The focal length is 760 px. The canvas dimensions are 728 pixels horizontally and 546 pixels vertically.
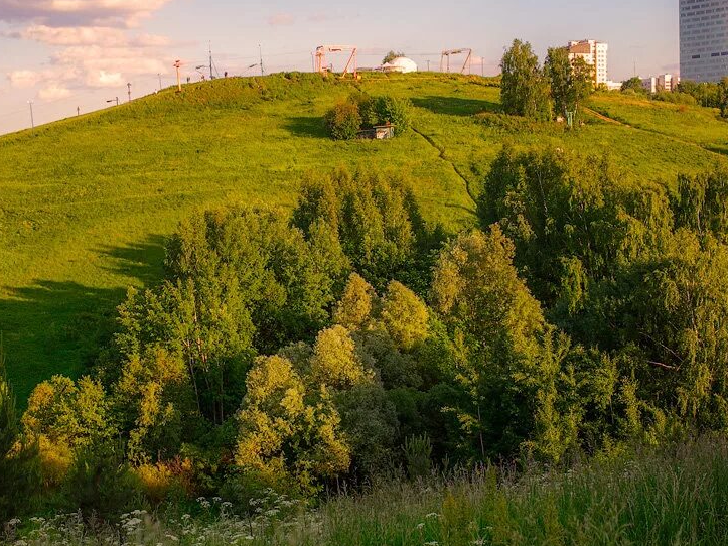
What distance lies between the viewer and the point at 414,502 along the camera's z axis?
692 centimetres

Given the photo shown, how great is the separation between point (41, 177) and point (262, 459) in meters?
54.4

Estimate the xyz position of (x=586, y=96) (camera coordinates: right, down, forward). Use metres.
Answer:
(23.28, -18.53, 81.15)

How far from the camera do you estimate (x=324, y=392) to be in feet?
100

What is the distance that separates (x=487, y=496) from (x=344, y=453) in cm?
2458

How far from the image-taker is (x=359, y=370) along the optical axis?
106 ft

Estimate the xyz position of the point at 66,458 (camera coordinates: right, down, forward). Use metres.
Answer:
(-12.24, 7.65, 30.78)

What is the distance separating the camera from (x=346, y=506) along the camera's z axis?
7243 mm

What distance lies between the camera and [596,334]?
105 ft

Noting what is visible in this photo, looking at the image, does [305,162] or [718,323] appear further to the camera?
[305,162]

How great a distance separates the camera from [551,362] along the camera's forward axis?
28373 mm

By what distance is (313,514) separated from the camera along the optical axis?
23.5ft

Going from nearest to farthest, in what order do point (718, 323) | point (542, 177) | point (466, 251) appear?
point (718, 323), point (466, 251), point (542, 177)

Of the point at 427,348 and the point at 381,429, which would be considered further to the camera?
the point at 427,348

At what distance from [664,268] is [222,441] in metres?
20.2

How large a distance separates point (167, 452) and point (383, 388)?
10318mm

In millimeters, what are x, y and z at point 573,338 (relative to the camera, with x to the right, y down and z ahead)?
(9180, 2903, 33873)

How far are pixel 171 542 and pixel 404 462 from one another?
25.3 m

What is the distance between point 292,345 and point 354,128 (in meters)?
45.4

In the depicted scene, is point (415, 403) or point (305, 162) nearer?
point (415, 403)

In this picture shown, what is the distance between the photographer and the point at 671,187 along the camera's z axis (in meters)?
58.2

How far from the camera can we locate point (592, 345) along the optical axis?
30741 mm

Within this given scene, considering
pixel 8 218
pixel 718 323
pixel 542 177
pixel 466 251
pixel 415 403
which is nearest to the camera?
pixel 718 323
